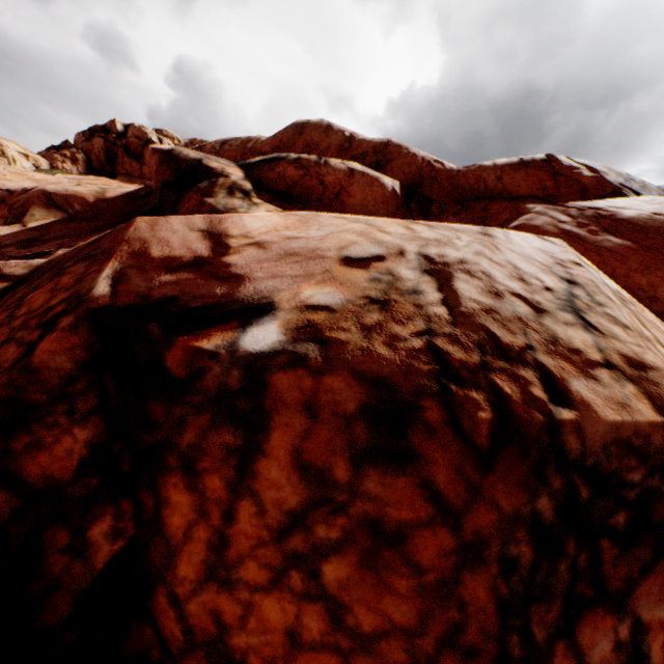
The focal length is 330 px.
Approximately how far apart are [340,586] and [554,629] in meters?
1.47

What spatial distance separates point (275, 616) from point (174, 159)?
1596 centimetres

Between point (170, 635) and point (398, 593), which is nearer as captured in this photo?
point (398, 593)

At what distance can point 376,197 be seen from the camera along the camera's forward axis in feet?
45.7

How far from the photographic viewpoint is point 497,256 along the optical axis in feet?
14.4

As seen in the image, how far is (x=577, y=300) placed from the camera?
13.4 feet

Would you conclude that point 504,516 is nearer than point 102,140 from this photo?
Yes

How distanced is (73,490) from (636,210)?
17.5 m

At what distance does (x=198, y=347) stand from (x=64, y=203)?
16.1 m

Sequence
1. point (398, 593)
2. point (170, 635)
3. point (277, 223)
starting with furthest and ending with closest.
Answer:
1. point (277, 223)
2. point (170, 635)
3. point (398, 593)

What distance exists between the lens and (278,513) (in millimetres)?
2584

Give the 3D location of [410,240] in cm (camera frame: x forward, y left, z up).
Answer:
(459, -108, 127)

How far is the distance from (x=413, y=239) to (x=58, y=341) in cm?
418

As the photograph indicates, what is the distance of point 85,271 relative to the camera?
365 centimetres

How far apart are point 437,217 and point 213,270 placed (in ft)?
43.9

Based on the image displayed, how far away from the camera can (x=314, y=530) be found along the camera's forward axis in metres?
2.48

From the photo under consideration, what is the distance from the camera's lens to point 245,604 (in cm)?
264

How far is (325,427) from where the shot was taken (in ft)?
8.11

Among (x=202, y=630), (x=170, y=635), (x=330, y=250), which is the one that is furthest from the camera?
(x=330, y=250)

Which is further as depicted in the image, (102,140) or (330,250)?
(102,140)

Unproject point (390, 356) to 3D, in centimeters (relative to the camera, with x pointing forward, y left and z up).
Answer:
(268, -47, -20)

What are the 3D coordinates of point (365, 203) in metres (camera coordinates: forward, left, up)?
(13.98, -1.42, 5.40)

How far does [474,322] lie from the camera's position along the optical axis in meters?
3.16
